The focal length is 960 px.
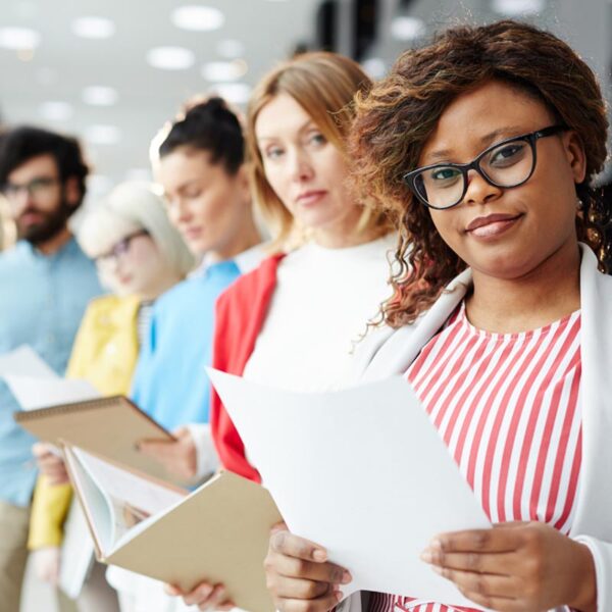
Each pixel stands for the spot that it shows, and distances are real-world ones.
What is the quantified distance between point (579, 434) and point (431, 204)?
12.3 inches

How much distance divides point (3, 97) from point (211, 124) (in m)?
8.93

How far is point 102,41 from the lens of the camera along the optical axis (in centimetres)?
852

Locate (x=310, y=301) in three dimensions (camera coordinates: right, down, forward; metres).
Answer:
(0.01, -0.01, 1.76)

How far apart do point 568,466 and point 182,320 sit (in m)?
1.36

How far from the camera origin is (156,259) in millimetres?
2785

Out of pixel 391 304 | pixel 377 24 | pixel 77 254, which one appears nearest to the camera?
pixel 391 304

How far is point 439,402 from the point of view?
1.15m

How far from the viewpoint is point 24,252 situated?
10.6ft

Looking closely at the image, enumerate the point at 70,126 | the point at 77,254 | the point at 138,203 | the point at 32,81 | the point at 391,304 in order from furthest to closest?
1. the point at 70,126
2. the point at 32,81
3. the point at 77,254
4. the point at 138,203
5. the point at 391,304

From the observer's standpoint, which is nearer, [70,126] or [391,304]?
[391,304]

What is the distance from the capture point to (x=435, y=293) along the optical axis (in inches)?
51.9

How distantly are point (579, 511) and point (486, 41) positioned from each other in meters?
0.55

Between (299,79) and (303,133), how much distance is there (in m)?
0.11

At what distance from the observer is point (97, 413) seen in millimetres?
1952

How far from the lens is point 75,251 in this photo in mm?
3297

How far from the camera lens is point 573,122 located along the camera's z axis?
1.12 metres

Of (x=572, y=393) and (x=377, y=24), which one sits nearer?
(x=572, y=393)

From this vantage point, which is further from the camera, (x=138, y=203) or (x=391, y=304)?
(x=138, y=203)

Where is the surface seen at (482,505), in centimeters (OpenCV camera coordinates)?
(20, 22, 107)

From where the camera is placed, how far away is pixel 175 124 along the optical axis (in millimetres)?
2324

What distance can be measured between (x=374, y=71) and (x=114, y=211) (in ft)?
9.42

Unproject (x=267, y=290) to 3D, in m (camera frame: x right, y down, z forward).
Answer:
(-0.07, -0.03, 1.81)
